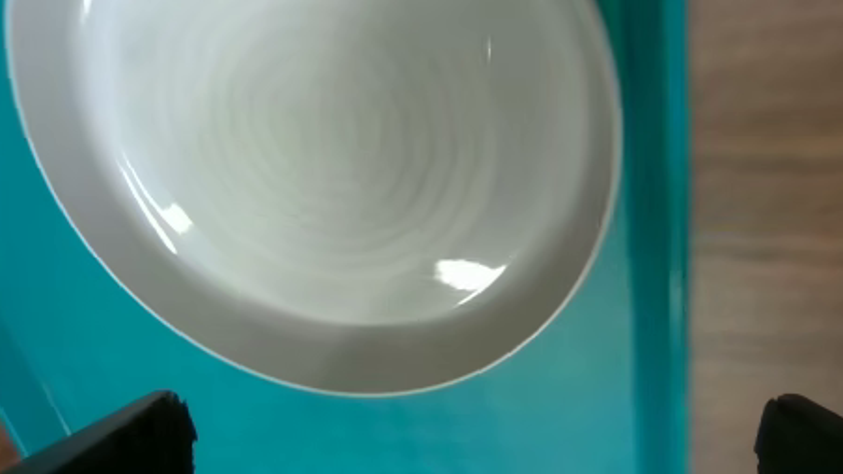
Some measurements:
the grey plate at 312,112 lateral position vs fingertips:
5.1 cm left
remaining stroke from the gripper tips to the grey plate at 312,112:
11.0 cm
Aim at the grey plate at 312,112 image vertical direction:
up
